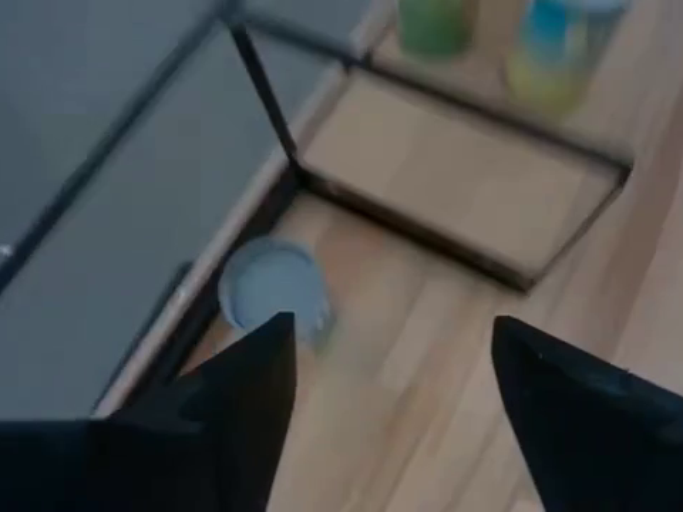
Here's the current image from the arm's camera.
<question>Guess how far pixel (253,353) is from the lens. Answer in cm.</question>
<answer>around 8.2 centimeters</answer>
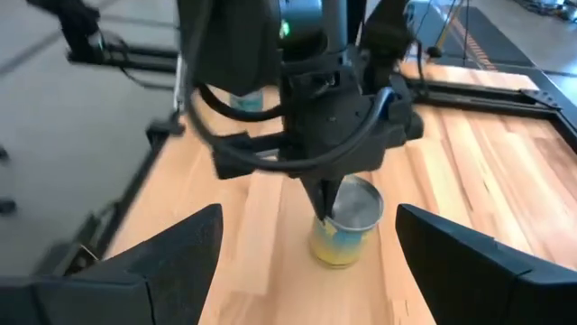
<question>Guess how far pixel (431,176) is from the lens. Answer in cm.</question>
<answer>around 46.9 centimeters</answer>
